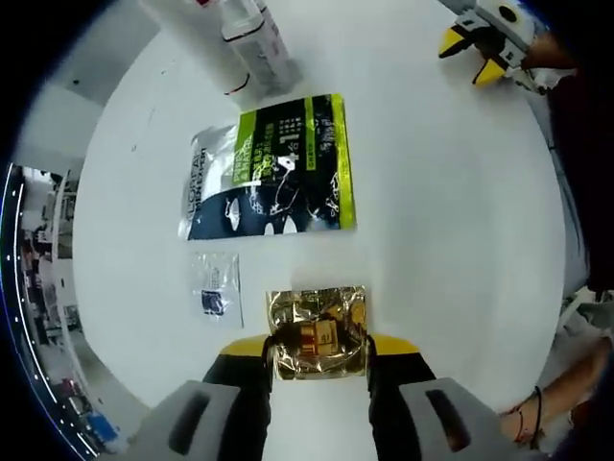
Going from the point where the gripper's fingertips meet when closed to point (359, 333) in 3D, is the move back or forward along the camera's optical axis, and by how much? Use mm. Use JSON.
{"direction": "back", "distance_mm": 24}

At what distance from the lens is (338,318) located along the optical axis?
10.2 centimetres

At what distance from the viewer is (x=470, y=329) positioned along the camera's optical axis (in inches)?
4.60

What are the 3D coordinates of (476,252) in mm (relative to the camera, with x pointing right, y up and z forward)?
(122, -6, 119)

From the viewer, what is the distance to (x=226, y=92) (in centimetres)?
12.5

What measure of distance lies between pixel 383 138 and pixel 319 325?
136mm

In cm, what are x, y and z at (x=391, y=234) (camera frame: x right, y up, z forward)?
(5.2, 0.6, 13.2)

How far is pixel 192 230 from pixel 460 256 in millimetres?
222

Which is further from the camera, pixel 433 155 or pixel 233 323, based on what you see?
pixel 233 323

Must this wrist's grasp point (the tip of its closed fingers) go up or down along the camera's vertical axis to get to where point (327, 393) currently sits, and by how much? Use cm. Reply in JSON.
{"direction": "down", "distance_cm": 7.2}

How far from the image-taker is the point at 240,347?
0.09m

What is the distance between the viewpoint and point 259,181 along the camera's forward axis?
0.15 metres

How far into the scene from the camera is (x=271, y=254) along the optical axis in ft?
0.48

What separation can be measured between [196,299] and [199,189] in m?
0.10

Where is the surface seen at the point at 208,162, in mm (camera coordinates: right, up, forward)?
(-99, 75, 159)

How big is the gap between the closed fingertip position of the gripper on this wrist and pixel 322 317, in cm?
2.5

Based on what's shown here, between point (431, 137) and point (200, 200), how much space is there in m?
0.20

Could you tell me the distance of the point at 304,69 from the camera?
14.8cm

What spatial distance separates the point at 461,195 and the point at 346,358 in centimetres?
14.0

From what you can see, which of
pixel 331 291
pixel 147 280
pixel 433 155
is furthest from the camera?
pixel 147 280

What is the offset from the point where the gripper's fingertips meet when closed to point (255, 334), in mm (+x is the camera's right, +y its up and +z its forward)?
(-45, -22, 22)

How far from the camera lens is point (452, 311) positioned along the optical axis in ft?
0.40

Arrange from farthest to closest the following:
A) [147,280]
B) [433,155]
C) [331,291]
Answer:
[147,280] > [433,155] > [331,291]

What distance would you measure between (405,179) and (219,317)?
0.605ft

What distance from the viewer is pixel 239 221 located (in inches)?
5.91

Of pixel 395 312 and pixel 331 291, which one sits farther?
pixel 395 312
